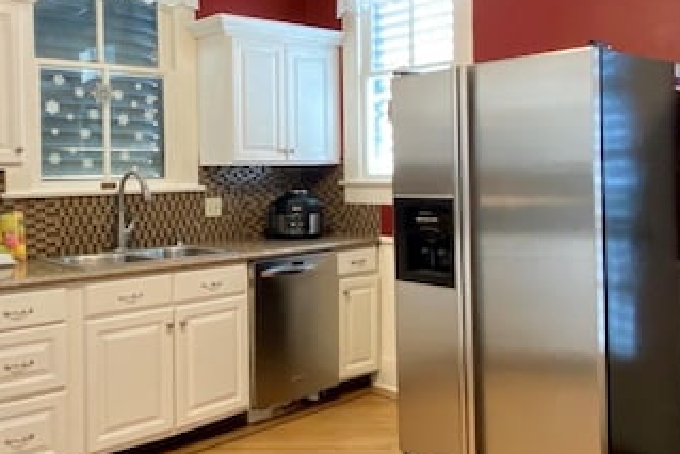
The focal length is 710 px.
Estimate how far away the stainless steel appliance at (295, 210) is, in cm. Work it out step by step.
Edge pixels: (266, 215), (325, 214)
Physical size ~ 34.0 cm
Size in the image = sqrt((325 - 266)**2 + (215 - 214)**2) = 59 px
Depth = focal length * physical size / size in the image = 710 * 34.0 / 59 = 409.2 cm
